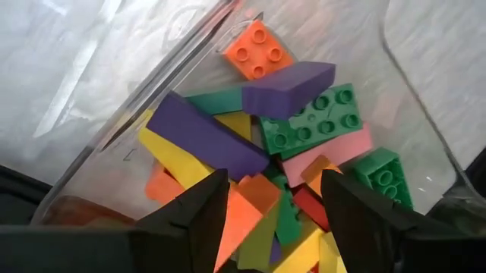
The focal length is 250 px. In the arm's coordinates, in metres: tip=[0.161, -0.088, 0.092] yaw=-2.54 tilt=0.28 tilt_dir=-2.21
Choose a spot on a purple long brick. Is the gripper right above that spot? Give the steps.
Purple long brick: pixel (184, 125)
Going straight down, the gripper lands at: (240, 149)
Gap right in the picture ≈ -0.033 m
Gap up in the picture ≈ 0.018 m
Picture right, in the arm's axes = (cos(yaw), sin(yaw)) = (cos(-2.54), sin(-2.54)) = (-0.824, -0.566)
Picture up, in the arm's axes = (-sin(yaw), cos(yaw)) = (0.566, -0.824)
Move = gap right × picture right + gap up × picture up = -0.033 × (-0.824, -0.566) + 0.018 × (0.566, -0.824) = (0.037, 0.004) m
Goal = tip + move = (0.161, -0.088) + (0.037, 0.004) = (0.198, -0.084) m
Length of the move = √(0.037² + 0.004²) = 0.037 m
Lined up (within 0.02 m)? 0.037 ≥ 0.02, so no
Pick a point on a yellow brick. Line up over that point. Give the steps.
Yellow brick: pixel (235, 120)
Going straight down, the gripper lands at: (240, 149)
Gap right in the picture ≈ 0.001 m
Gap up in the picture ≈ 0.017 m
Picture right, in the arm's axes = (cos(yaw), sin(yaw)) = (cos(-2.54), sin(-2.54)) = (-0.824, -0.566)
Picture up, in the arm's axes = (-sin(yaw), cos(yaw)) = (0.566, -0.824)
Move = gap right × picture right + gap up × picture up = 0.001 × (-0.824, -0.566) + 0.017 × (0.566, -0.824) = (0.009, -0.015) m
Goal = tip + move = (0.161, -0.088) + (0.009, -0.015) = (0.170, -0.103) m
Length of the move = √(0.009² + (-0.015)²) = 0.017 m
Already lined up (within 0.02 m)? 0.017 < 0.02, so yes
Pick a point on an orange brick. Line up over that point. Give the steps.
Orange brick: pixel (255, 53)
Going straight down, the gripper lands at: (240, 149)
Gap right in the picture ≈ 0.017 m
Gap up in the picture ≈ 0.060 m
Picture right, in the arm's axes = (cos(yaw), sin(yaw)) = (cos(-2.54), sin(-2.54)) = (-0.824, -0.566)
Picture up, in the arm's axes = (-sin(yaw), cos(yaw)) = (0.566, -0.824)
Move = gap right × picture right + gap up × picture up = 0.017 × (-0.824, -0.566) + 0.060 × (0.566, -0.824) = (0.020, -0.059) m
Goal = tip + move = (0.161, -0.088) + (0.020, -0.059) = (0.181, -0.147) m
Length of the move = √(0.020² + (-0.059)²) = 0.062 m
Already lined up (within 0.02 m)? 0.062 ≥ 0.02, so no
